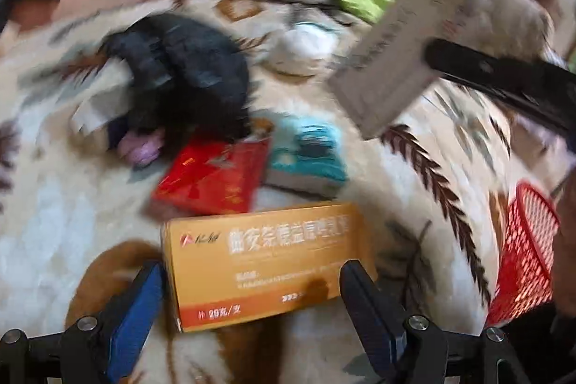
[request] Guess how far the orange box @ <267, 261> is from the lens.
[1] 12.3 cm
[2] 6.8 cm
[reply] 1
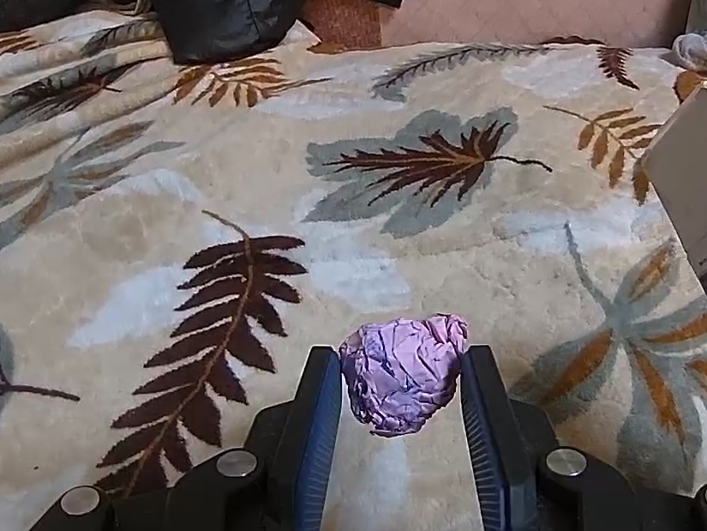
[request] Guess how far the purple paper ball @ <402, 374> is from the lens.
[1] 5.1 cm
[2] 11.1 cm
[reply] 2
